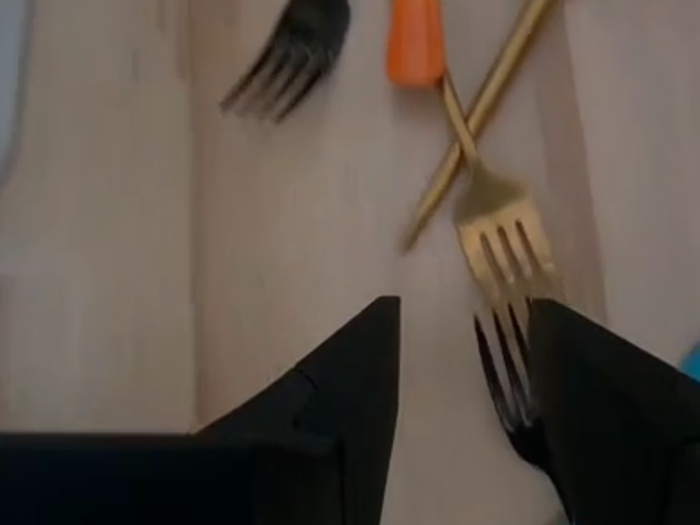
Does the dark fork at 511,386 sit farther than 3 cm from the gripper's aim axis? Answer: yep
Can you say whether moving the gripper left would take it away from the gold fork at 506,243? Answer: yep
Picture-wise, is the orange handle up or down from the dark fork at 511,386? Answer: up
